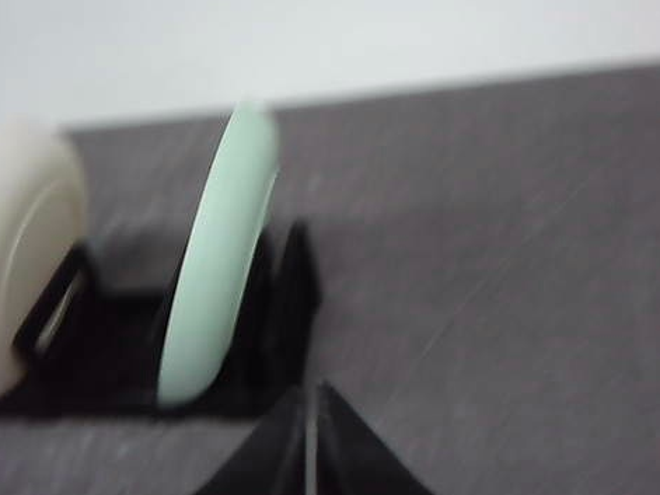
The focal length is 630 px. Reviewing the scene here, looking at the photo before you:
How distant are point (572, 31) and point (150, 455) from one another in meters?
0.597

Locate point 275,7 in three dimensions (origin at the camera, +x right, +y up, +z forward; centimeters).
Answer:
(-6.1, 26.8, 71.4)

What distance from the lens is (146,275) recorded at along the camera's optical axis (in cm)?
55.3

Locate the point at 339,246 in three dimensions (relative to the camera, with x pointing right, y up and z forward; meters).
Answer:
(0.008, 0.001, 0.543)

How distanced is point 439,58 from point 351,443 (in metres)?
0.687

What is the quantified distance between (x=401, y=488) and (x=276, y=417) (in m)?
0.031

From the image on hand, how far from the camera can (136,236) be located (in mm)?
603

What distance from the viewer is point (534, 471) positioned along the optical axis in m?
0.359

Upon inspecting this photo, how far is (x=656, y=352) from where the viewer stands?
40.9 cm

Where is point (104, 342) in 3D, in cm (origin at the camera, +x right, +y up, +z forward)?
(-17.4, -7.4, 48.4)

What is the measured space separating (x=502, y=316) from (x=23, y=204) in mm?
323

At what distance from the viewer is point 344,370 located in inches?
17.11

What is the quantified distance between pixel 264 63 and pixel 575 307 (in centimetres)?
47.5

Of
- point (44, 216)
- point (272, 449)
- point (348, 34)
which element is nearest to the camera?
point (272, 449)

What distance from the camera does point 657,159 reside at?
1.850 ft

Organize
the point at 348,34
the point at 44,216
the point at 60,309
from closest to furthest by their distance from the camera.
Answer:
the point at 44,216, the point at 60,309, the point at 348,34

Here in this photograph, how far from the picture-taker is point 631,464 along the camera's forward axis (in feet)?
1.163

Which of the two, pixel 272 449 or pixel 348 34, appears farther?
pixel 348 34

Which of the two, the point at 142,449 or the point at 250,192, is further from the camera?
the point at 142,449

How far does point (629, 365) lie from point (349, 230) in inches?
9.64

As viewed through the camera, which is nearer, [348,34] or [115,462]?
[115,462]

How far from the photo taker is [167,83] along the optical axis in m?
0.786

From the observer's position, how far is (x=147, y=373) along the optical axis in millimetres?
452
